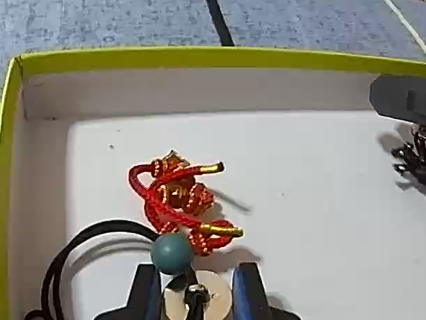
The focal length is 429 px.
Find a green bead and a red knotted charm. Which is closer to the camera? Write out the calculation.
Green bead: pixel (172, 252), depth: about 11.9 cm
Red knotted charm: pixel (177, 200), depth: about 14.6 cm
Compare the depths: 11.9 < 14.6
Answer: green bead
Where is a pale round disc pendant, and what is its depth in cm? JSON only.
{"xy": [198, 304], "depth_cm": 11.7}
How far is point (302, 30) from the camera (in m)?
0.24
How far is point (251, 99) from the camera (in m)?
0.19
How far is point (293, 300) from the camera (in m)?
0.14
